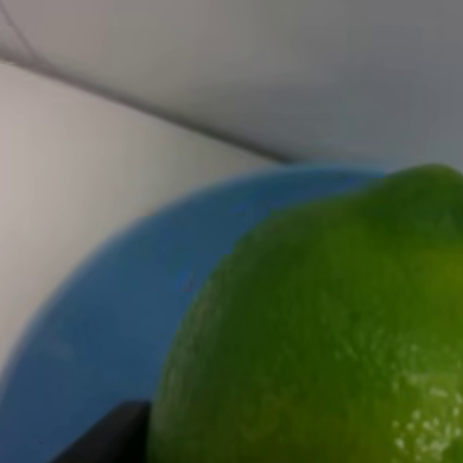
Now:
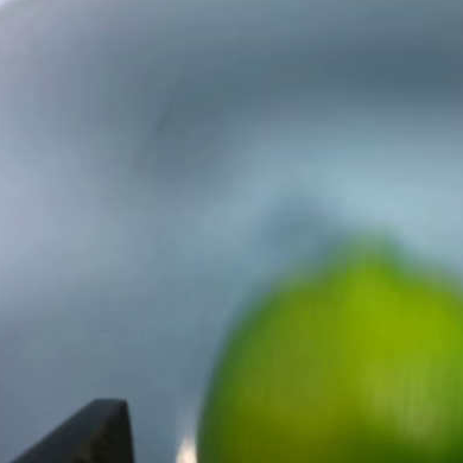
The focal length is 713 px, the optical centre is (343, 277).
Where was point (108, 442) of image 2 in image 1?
on the gripper
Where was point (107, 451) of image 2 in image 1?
on the gripper
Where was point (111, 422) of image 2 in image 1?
on the gripper
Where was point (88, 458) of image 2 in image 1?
on the gripper
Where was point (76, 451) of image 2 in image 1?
on the gripper
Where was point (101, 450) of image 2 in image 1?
on the gripper
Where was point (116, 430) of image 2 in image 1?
on the gripper
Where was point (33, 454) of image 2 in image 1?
on the gripper
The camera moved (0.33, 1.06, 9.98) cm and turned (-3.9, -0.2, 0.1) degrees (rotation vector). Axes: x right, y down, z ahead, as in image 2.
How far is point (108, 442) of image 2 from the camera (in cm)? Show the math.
Same point in image 1: it moves with the camera, so can't triangulate
Depth by eye ≈ 10.7 cm
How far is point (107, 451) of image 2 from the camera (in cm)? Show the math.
Same point in image 1: it moves with the camera, so can't triangulate
Depth by eye ≈ 10.8 cm
